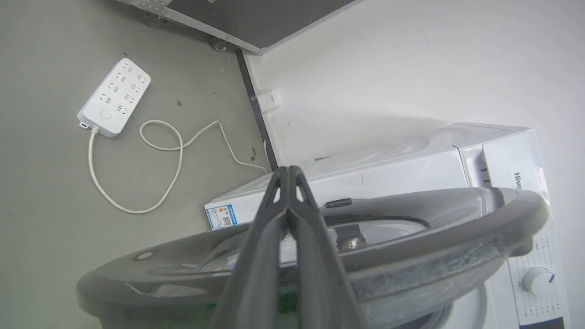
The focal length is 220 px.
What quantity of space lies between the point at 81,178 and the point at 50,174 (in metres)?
0.056

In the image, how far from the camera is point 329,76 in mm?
1081

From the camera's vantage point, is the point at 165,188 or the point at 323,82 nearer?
the point at 165,188

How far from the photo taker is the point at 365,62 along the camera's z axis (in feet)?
3.344

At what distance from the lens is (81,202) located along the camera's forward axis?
47.7 cm

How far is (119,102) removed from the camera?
0.582 metres

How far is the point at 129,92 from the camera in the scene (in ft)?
2.010

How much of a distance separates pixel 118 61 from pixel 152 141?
25.3cm

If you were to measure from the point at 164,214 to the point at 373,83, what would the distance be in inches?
38.46

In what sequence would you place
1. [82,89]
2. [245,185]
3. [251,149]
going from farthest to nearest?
[251,149] > [245,185] > [82,89]

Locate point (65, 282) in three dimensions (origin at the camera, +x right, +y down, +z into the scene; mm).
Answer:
(-451, 243, 417)

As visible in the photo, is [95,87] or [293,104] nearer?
[95,87]

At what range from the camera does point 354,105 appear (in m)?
1.056

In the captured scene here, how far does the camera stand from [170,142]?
2.338ft

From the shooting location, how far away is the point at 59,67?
1.637 feet

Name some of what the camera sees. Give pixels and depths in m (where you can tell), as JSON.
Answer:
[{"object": "white wall", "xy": [388, 68]}, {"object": "power strip", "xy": [114, 96], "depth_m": 0.577}]

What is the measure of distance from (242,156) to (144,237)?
0.518m

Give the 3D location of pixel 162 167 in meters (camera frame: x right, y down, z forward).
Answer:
(-0.389, 0.021, 0.668)
